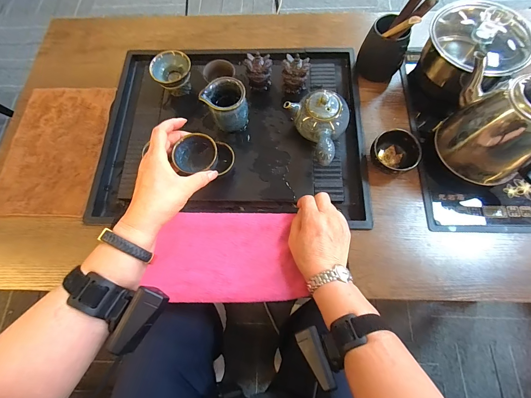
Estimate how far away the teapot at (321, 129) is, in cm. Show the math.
Endpoints: (287, 100), (329, 165)
Real span ≈ 13.2 cm
Span in pixels = √((329 - 287)² + (165 - 100)²) = 77 px
Focal length ≈ 270 px
Depth = focal length · real span / span in pixels = 270 · 13.2 / 77 = 46.3 cm
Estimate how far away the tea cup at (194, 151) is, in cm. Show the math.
Endpoints: (170, 155), (218, 155)
Real span ≈ 6.8 cm
Span in pixels = 218 - 170 = 48 px
Depth = focal length · real span / span in pixels = 270 · 6.8 / 48 = 38.2 cm
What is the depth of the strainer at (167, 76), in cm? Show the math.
Endpoints: (174, 50), (174, 96)
Real span ≈ 8.9 cm
Span in pixels = 96 - 50 = 46 px
Depth = focal length · real span / span in pixels = 270 · 8.9 / 46 = 52.2 cm
